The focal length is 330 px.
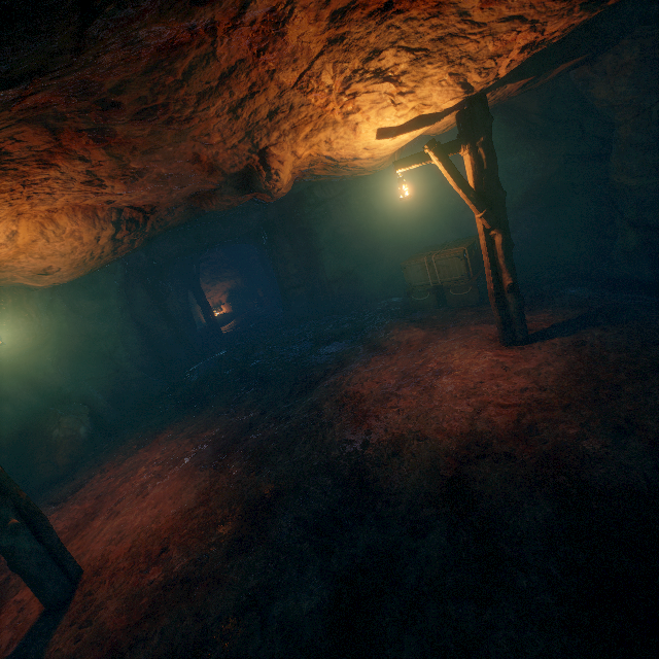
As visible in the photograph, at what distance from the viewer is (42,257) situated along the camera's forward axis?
21.9 feet

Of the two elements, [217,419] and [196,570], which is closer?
[196,570]

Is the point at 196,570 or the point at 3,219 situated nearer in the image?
the point at 196,570

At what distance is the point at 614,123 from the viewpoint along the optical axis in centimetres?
720

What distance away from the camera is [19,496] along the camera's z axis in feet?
15.0

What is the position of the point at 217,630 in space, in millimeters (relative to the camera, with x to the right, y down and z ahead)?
(-1191, 3210, 3512)

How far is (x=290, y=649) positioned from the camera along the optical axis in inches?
124

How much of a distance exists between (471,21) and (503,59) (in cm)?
114

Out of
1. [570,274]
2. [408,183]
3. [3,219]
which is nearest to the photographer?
[3,219]

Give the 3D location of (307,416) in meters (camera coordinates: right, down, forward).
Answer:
(-0.46, 1.80, 6.80)

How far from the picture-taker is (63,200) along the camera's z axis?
528 cm

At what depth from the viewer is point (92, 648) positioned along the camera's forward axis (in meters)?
3.87

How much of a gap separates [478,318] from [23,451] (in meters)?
12.8

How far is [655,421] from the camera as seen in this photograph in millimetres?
4156

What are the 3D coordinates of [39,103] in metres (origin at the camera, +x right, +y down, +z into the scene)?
(-2.52, -1.96, 2.86)

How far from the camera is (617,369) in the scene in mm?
5227

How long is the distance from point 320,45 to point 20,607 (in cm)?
859

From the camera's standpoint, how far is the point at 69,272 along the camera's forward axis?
24.6ft

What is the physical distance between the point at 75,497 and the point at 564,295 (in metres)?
12.3

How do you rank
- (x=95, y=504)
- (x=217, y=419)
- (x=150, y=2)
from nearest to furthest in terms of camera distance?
(x=150, y=2) → (x=95, y=504) → (x=217, y=419)

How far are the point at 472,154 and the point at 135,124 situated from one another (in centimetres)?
528

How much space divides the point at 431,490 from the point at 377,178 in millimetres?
11291

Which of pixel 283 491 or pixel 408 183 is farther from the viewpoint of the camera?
pixel 408 183
